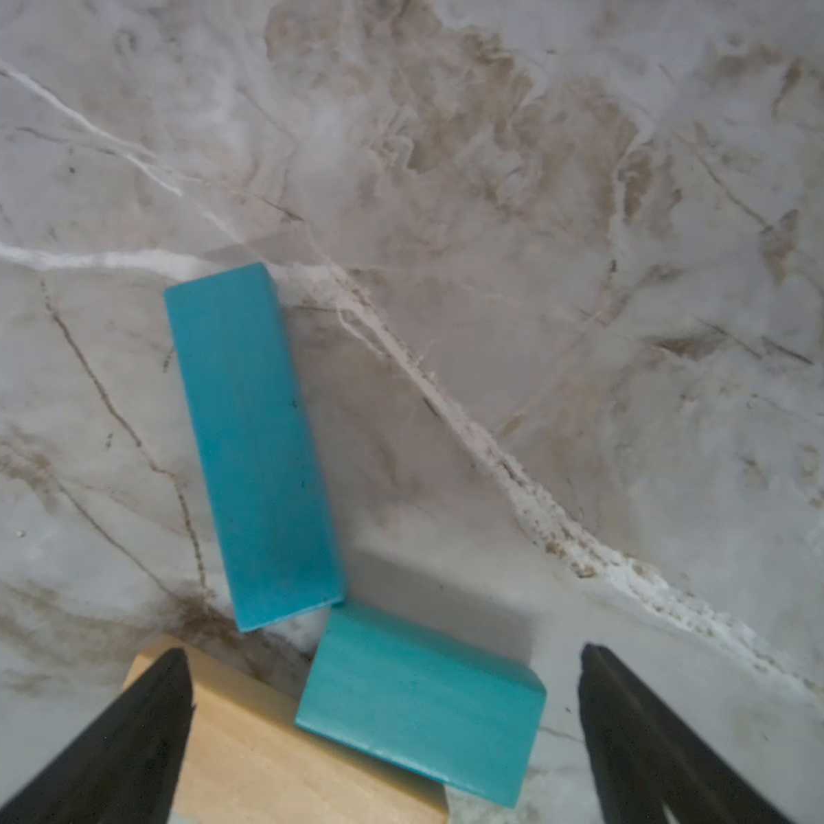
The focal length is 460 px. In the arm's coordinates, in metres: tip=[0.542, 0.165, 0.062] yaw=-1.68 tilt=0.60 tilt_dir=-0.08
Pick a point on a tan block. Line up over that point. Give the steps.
Tan block: at (250, 750)
Spot straight below the gripper: (393, 630)
Offset right in the image ~ -0.036 m
Offset up in the image ~ -0.028 m
Image right, in the arm's axes = (cos(yaw), sin(yaw)) = (cos(-1.68), sin(-1.68)) = (-0.109, -0.994)
Image up, in the arm's axes = (-sin(yaw), cos(yaw)) = (0.994, -0.109)
Move = offset right * image right + offset up * image up = -0.036 * (-0.109, -0.994) + (-0.028) * (0.994, -0.109) = (-0.024, 0.039) m
Target = tip + move = (0.542, 0.165) + (-0.024, 0.039) = (0.518, 0.204) m
Length of the move = sqrt((-0.024)**2 + 0.039**2) = 0.046 m
Lined up to begin with (within 0.02 m)? 0.046 >= 0.02, so no
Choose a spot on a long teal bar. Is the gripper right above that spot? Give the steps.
Long teal bar: at (250, 450)
Spot straight below the gripper: (393, 630)
Offset right in the image ~ -0.038 m
Offset up in the image ~ 0.043 m
Image right, in the arm's axes = (cos(yaw), sin(yaw)) = (cos(-1.68), sin(-1.68)) = (-0.109, -0.994)
Image up, in the arm's axes = (-sin(yaw), cos(yaw)) = (0.994, -0.109)
Move = offset right * image right + offset up * image up = -0.038 * (-0.109, -0.994) + 0.043 * (0.994, -0.109) = (0.047, 0.033) m
Target = tip + move = (0.542, 0.165) + (0.047, 0.033) = (0.589, 0.198) m
Length of the move = sqrt(0.047**2 + 0.033**2) = 0.057 m
Lined up (within 0.02 m)? 0.057 >= 0.02, so no
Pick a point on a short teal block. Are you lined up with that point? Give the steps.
Short teal block: at (421, 713)
Spot straight below the gripper: (393, 630)
Offset right in the image ~ 0.007 m
Offset up in the image ~ -0.019 m
Image right, in the arm's axes = (cos(yaw), sin(yaw)) = (cos(-1.68), sin(-1.68)) = (-0.109, -0.994)
Image up, in the arm's axes = (-sin(yaw), cos(yaw)) = (0.994, -0.109)
Move = offset right * image right + offset up * image up = 0.007 * (-0.109, -0.994) + (-0.019) * (0.994, -0.109) = (-0.020, -0.005) m
Target = tip + move = (0.542, 0.165) + (-0.020, -0.005) = (0.522, 0.160) m
Length of the move = sqrt((-0.020)**2 + (-0.005)**2) = 0.021 m
Lined up (within 0.02 m)? 0.021 >= 0.02, so no
